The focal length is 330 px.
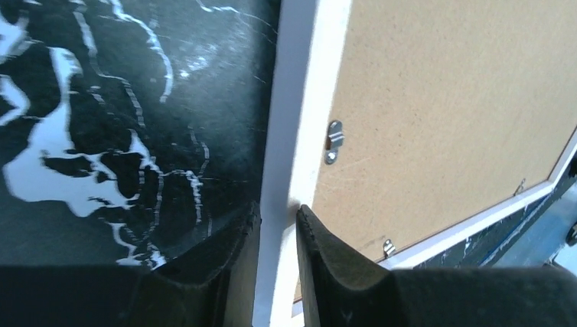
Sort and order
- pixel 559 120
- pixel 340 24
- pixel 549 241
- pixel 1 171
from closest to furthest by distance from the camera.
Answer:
pixel 1 171 → pixel 340 24 → pixel 559 120 → pixel 549 241

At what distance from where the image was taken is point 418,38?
0.521ft

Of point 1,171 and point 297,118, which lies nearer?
point 1,171

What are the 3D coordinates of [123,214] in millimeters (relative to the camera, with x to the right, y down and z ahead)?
(-62, 19, 123)

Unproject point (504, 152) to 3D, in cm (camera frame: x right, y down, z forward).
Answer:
(19.0, -0.9, 29.3)

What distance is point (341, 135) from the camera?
0.16 m

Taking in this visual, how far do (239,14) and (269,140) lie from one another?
0.164 ft

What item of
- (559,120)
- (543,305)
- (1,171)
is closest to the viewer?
(543,305)

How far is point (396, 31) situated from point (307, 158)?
2.76 inches

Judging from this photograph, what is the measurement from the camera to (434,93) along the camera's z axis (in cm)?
18.7

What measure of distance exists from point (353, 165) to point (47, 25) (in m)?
0.14

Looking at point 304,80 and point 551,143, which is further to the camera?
point 551,143

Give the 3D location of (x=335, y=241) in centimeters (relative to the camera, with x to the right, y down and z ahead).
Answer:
(1.4, 2.3, 9.8)

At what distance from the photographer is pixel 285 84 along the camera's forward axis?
0.13 meters

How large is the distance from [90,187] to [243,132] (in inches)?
2.36

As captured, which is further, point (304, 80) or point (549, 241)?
point (549, 241)

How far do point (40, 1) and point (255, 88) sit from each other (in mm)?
71

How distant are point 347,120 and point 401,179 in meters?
0.07

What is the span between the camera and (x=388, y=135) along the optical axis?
17.9 cm

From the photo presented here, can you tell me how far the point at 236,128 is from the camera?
0.445 feet

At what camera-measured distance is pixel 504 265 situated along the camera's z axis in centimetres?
57.0

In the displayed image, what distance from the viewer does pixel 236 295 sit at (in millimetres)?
78

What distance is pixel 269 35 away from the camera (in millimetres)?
126
